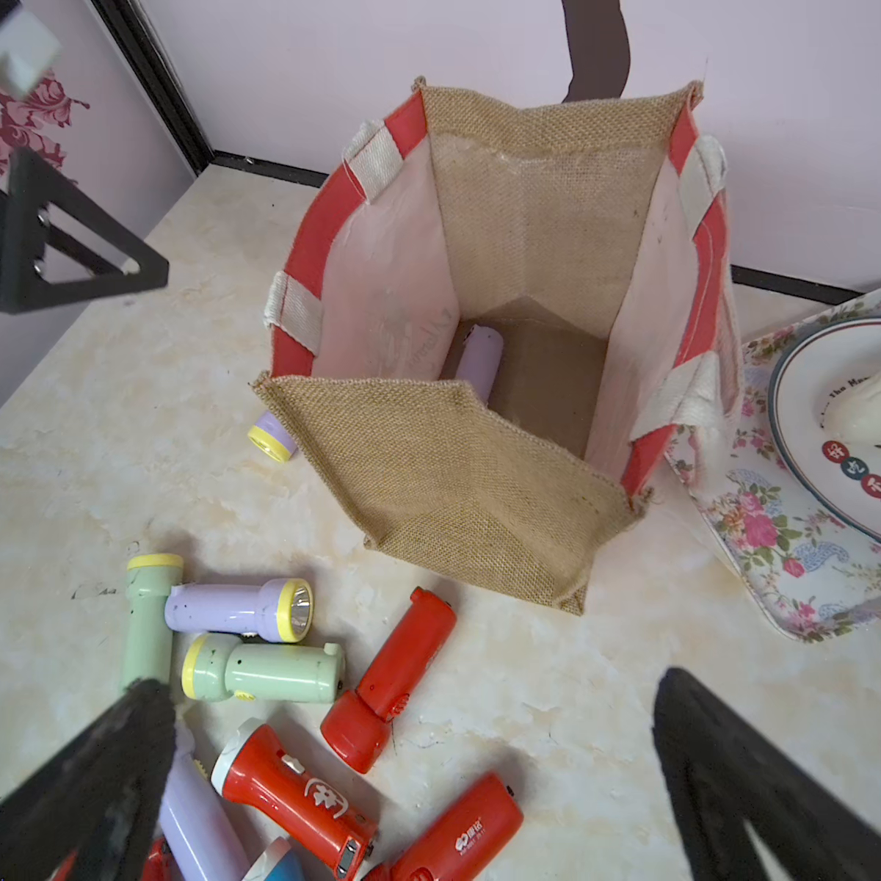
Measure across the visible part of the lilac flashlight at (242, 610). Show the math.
Real size: about 12.5 cm
Edges: (165, 610), (313, 610)
Size in the image = 313 - 165 = 148 px
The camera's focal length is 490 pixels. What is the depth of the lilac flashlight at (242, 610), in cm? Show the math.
Depth = focal length * real size / size in the image = 490 * 12.5 / 148 = 41.4 cm
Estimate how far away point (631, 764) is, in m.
0.343
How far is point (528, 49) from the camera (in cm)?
46.9
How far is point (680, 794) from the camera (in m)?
0.088
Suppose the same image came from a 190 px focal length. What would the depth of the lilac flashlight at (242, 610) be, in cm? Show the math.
Depth = focal length * real size / size in the image = 190 * 12.5 / 148 = 16.0 cm
